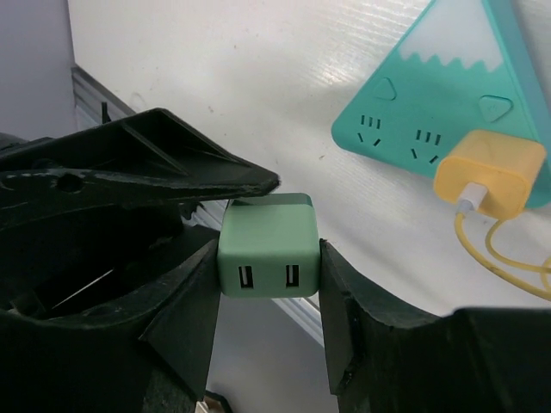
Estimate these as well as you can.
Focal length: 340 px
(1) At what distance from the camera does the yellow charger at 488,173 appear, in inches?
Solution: ~6.4 inches
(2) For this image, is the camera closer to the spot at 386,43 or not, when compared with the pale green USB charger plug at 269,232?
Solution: no
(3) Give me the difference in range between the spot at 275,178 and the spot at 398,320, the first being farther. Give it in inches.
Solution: ~3.2 inches
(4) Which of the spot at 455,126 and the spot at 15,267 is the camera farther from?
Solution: the spot at 455,126
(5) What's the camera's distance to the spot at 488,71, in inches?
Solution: ~6.9 inches
